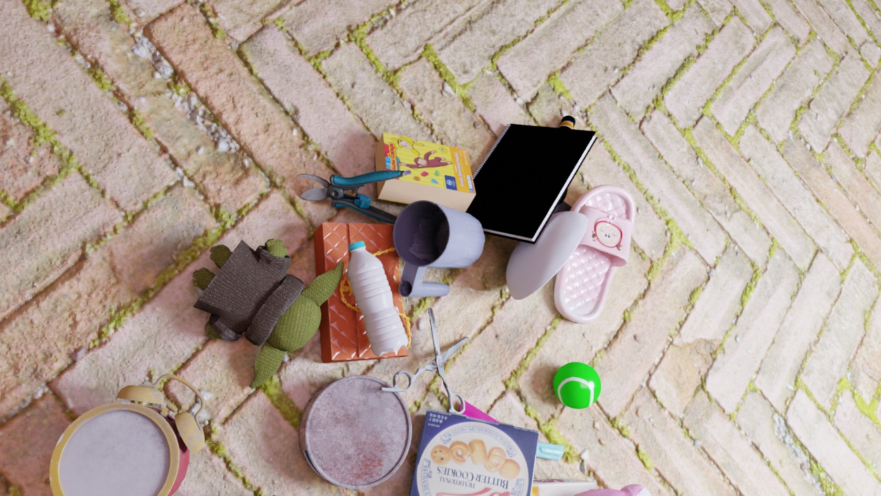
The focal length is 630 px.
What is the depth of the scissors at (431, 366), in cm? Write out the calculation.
Edge pixels: (432, 309), (383, 391)
Physical span across the view ~ 12.3 cm
Apparent span = sqrt((432 - 383)**2 + (391 - 309)**2) = 96 px
Distance = focal length * physical span / apparent span = 630 * 12.3 / 96 = 80.7 cm
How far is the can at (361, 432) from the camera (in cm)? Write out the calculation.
Edge pixels: (356, 375), (356, 489)
Physical span across the view ~ 13.8 cm
Apparent span = 489 - 375 = 114 px
Distance = focal length * physical span / apparent span = 630 * 13.8 / 114 = 76.3 cm
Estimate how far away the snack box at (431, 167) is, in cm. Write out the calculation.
Edge pixels: (375, 166), (473, 182)
Physical span across the view ~ 13.7 cm
Apparent span = sqrt((473 - 375)**2 + (182 - 166)**2) = 99 px
Distance = focal length * physical span / apparent span = 630 * 13.7 / 99 = 87.2 cm
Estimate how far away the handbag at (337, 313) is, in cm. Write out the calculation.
Edge pixels: (355, 223), (365, 360)
Physical span across the view ~ 17.5 cm
Apparent span = sqrt((365 - 355)**2 + (360 - 223)**2) = 137 px
Distance = focal length * physical span / apparent span = 630 * 17.5 / 137 = 80.5 cm
